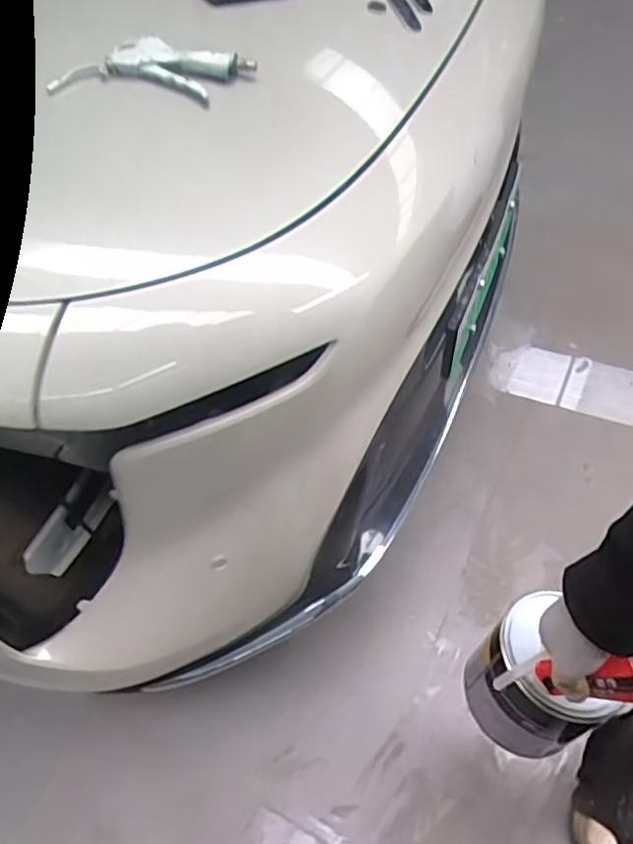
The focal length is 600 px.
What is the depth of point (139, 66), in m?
0.697
